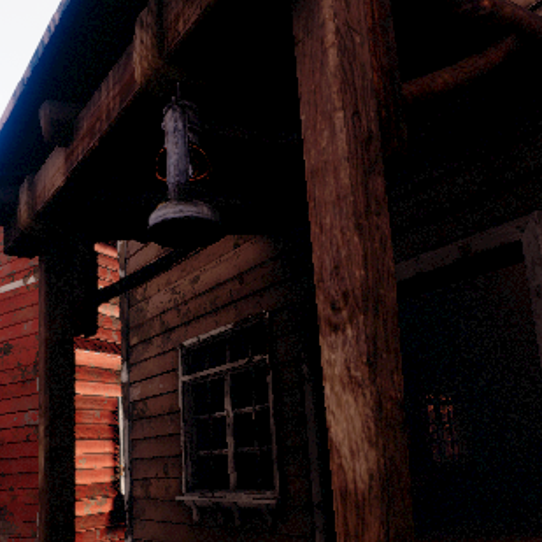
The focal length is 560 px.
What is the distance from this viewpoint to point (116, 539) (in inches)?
303

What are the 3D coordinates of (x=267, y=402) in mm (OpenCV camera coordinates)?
(-35, 1124, 4580)

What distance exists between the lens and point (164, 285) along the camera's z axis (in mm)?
5969

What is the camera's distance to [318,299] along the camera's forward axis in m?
1.42

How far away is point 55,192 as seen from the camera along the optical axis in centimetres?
251

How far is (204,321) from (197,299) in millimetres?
273

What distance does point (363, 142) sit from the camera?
1.50m

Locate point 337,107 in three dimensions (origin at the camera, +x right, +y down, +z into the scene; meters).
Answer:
(0.16, -0.39, 1.49)

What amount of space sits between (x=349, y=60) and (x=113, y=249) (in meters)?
8.19

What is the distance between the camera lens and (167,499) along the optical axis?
17.3 feet

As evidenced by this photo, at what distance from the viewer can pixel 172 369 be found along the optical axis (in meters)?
5.55

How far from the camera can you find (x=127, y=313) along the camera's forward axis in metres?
6.53

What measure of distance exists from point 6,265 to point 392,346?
836cm

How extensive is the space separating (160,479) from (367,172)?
15.9 ft

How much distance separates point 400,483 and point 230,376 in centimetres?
370

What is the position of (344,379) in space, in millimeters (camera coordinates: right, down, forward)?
(171, 263, 1301)

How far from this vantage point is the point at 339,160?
1441 mm

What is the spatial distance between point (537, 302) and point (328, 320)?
5.88 ft
